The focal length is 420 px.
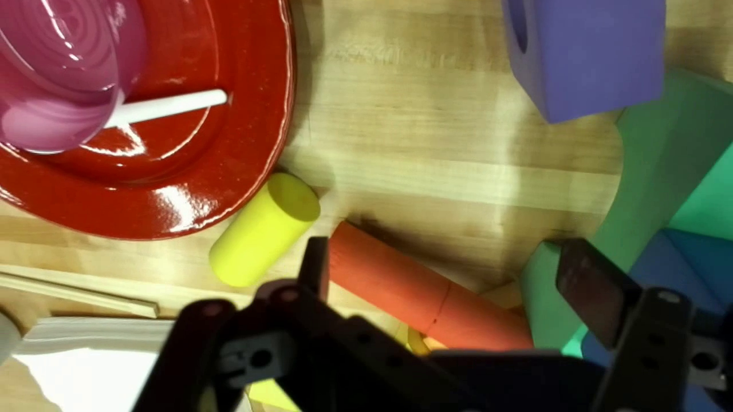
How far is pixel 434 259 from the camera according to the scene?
0.285 meters

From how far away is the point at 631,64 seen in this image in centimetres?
13.7

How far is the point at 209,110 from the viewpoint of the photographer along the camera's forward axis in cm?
24.2

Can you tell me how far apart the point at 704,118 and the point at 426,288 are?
0.501 feet

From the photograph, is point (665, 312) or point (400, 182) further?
point (400, 182)

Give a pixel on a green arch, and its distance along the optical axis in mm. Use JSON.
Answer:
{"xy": [652, 154], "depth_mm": 184}

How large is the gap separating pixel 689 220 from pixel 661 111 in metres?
0.051

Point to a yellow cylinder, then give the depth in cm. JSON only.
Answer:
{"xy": [263, 229], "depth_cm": 24.4}

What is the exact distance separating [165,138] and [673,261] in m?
0.264

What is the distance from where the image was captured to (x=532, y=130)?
0.229m

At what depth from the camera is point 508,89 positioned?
22.0 cm

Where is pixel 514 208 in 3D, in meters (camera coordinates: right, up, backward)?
(0.090, -0.002, -0.256)

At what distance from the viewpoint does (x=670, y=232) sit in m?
0.165

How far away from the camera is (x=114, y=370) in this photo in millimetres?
352

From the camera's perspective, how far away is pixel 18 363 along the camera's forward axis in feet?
1.426

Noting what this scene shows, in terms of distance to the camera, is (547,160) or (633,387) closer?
(633,387)

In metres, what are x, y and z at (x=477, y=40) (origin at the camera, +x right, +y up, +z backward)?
(0.055, 0.083, -0.209)

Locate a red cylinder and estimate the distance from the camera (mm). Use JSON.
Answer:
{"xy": [412, 286], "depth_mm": 249}

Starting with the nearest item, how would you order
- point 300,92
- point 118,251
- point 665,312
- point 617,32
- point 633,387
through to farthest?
point 633,387
point 665,312
point 617,32
point 300,92
point 118,251

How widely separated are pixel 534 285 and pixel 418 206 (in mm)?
84
